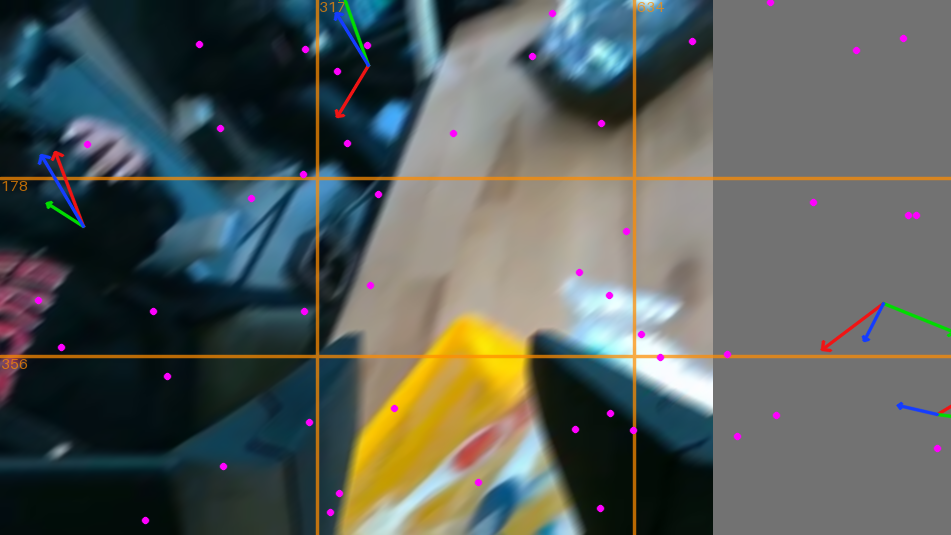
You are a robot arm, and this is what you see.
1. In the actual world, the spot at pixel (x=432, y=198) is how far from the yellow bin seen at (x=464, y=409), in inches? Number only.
8.7
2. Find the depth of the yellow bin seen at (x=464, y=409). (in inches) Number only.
9.9
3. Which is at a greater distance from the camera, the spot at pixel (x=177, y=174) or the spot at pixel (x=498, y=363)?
spot at pixel (x=177, y=174)
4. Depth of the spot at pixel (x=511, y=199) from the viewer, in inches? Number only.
14.4
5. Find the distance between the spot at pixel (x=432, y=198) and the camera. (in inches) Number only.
16.7
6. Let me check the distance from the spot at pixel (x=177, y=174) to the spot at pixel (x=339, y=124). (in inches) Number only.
43.6
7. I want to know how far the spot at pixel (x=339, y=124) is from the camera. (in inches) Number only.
49.6
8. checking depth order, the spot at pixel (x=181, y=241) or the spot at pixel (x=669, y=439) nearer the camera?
spot at pixel (x=669, y=439)
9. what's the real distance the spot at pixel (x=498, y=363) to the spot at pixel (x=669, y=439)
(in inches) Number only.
7.2
